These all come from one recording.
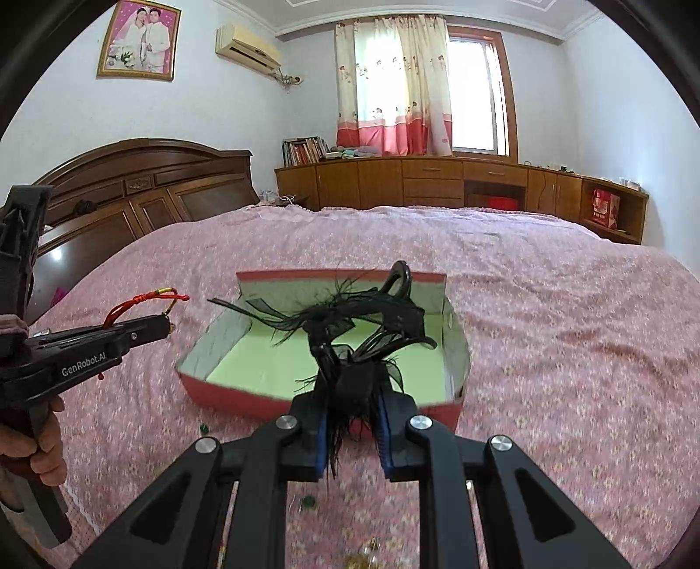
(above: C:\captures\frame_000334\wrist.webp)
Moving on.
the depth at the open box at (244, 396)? 0.20 m
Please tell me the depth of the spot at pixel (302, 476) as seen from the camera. 0.06 m
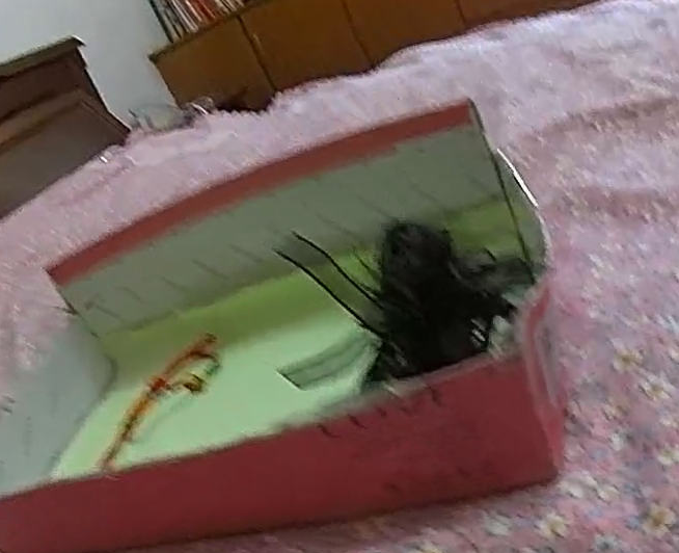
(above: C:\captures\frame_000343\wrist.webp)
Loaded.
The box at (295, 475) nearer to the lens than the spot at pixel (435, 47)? yes
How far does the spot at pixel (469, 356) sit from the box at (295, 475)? 0.07 m
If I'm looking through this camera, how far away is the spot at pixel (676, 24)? 0.50 m
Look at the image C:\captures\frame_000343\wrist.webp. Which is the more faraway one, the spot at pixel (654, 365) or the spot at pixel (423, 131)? the spot at pixel (423, 131)
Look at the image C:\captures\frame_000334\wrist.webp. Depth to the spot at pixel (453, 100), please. 1.90 m
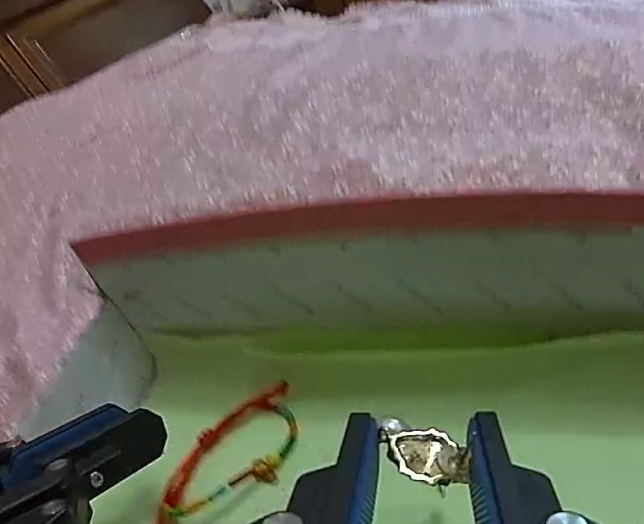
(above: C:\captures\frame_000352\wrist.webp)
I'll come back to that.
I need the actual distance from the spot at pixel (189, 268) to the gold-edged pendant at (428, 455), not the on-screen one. 0.14 m
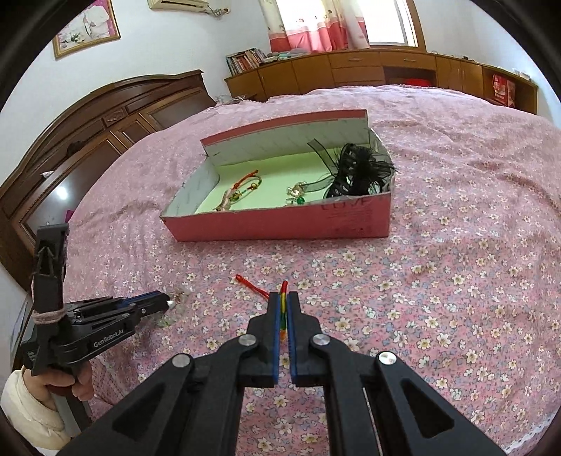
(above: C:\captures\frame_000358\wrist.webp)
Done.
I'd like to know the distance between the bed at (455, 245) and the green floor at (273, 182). 0.25 m
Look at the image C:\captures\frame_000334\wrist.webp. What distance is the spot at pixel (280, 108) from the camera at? 2.08 m
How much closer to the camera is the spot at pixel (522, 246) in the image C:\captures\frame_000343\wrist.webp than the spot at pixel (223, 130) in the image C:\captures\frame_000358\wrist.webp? 0.30 m
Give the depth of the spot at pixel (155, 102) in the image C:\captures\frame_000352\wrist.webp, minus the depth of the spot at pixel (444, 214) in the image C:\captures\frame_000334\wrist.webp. -0.36 m
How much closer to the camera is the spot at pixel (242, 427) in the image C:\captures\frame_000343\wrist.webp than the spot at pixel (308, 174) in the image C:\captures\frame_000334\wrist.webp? 1.90 m
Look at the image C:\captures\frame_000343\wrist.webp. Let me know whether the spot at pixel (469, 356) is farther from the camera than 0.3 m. no
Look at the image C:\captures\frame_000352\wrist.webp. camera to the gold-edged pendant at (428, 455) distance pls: 0.11 m
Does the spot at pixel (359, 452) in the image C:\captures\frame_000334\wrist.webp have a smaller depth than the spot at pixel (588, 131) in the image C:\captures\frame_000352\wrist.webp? yes
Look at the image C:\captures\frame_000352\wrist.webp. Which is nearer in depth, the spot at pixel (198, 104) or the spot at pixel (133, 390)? the spot at pixel (133, 390)
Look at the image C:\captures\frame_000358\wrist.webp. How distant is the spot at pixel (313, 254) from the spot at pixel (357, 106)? 0.45 m
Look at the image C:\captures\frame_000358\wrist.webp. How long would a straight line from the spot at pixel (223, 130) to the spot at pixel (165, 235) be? 0.46 m
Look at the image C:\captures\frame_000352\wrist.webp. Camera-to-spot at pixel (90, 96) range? 0.79 m
